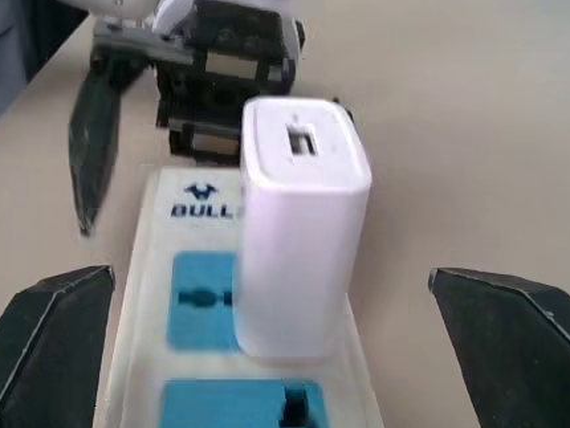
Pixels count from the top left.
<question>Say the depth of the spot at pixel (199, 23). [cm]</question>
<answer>It's roughly 20 cm from the lens.</answer>
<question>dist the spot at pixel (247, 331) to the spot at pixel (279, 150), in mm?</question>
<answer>Roughly 39 mm in a straight line.</answer>
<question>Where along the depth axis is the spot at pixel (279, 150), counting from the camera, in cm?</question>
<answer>The depth is 11 cm.</answer>
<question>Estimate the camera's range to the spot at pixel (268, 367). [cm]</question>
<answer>The depth is 12 cm.</answer>
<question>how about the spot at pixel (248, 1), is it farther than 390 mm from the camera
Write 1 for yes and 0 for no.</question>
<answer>0</answer>
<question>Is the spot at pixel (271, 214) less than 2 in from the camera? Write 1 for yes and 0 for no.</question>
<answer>0</answer>
